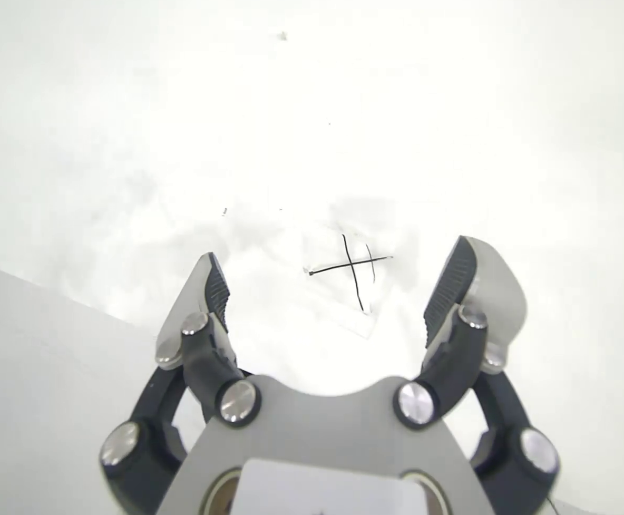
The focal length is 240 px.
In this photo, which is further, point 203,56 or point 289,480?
point 203,56

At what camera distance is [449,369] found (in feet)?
0.217

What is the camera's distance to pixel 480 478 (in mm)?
60

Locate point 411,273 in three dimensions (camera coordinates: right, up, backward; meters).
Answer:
(0.109, -0.016, -0.250)

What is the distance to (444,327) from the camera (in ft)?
0.249

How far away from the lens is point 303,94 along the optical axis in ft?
0.791

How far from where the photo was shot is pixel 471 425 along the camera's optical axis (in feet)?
0.876

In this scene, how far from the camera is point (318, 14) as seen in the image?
0.218m

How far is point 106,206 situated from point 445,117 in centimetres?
46.3

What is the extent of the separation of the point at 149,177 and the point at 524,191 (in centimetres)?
44.3

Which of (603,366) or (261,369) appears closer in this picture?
(603,366)

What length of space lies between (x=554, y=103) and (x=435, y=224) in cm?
14.0

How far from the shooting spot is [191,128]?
294 mm

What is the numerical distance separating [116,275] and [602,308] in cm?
59.8

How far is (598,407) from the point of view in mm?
221

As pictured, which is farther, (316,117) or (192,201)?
(192,201)

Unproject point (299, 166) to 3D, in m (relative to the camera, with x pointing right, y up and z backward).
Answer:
(-0.013, 0.105, -0.262)
